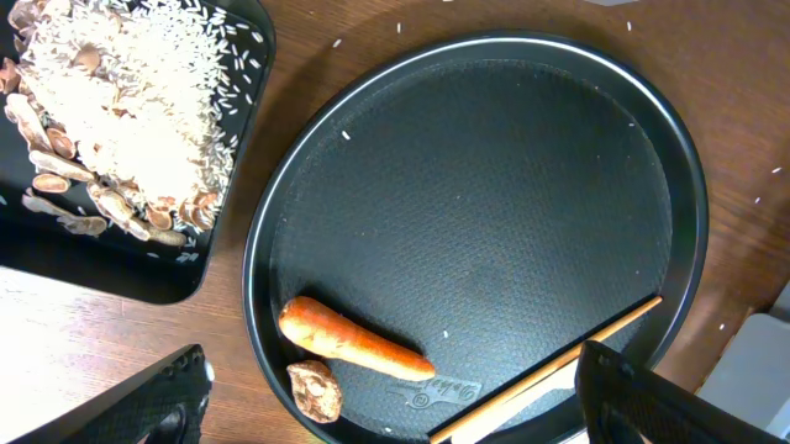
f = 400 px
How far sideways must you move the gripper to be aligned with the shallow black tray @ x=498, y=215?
3.1 in to the right
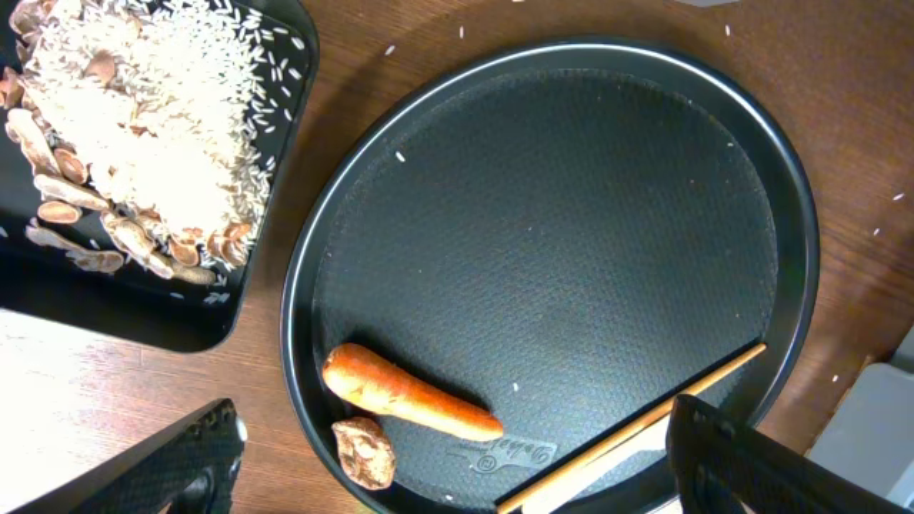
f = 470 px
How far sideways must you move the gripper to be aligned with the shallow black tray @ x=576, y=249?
3.1 in to the right
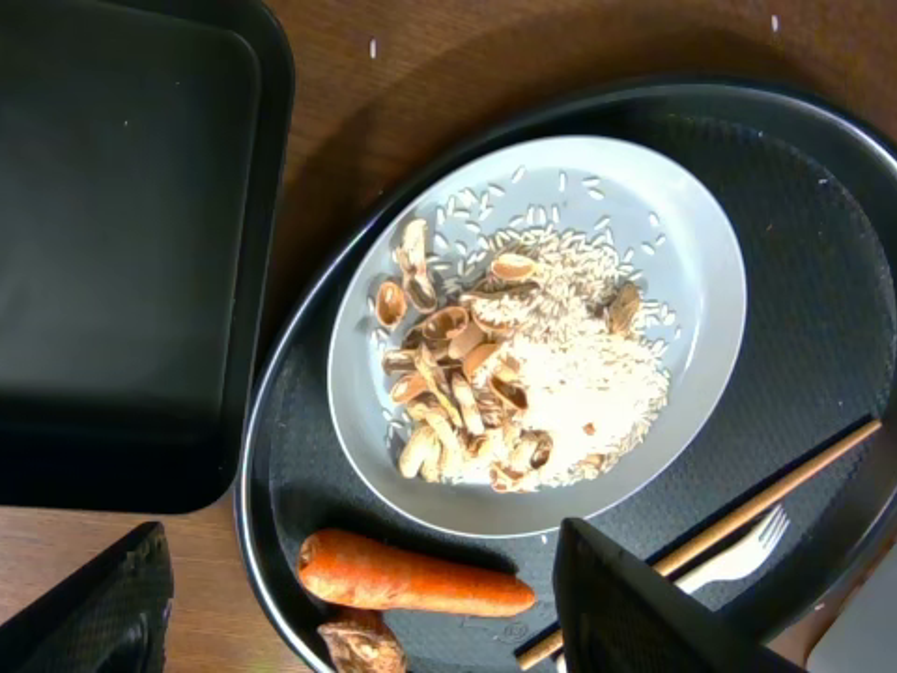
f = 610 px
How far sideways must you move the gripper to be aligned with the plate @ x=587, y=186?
3.5 in to the right
